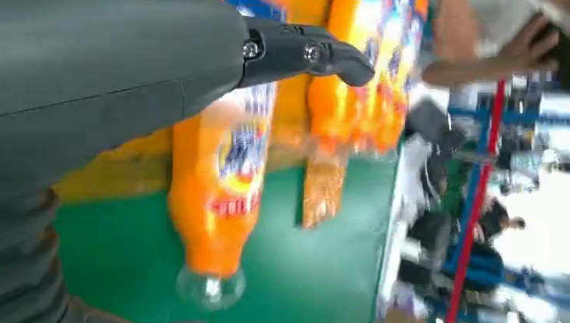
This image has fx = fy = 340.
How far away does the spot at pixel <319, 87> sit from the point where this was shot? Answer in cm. Looks like 43.7 centimetres.
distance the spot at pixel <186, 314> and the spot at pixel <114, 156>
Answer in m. The distance is about 0.188 metres.
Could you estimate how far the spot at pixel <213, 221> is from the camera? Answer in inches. 10.8 inches.
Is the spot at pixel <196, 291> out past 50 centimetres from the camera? nope
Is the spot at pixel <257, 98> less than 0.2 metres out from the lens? nope
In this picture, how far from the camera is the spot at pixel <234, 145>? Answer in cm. Somewhere near 27.0 centimetres.
